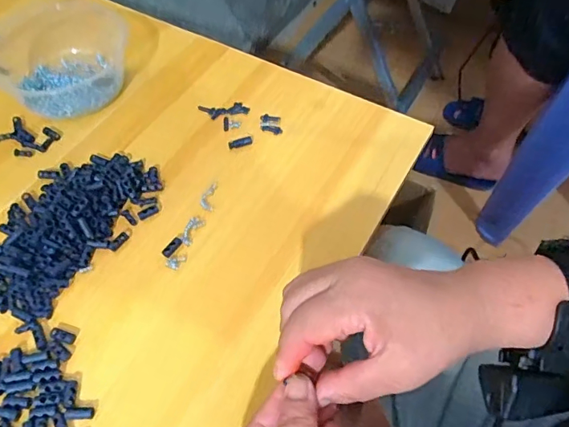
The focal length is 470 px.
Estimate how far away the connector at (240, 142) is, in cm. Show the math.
Opposite edges: (228, 145), (252, 139)
True size: about 2.5 cm
Apparent size = sqrt((252 - 228)^2 + (145 - 139)^2) = 25 px
Distance from the camera = focal length * true size / apparent size = 470 * 2.5 / 25 = 47.0 cm
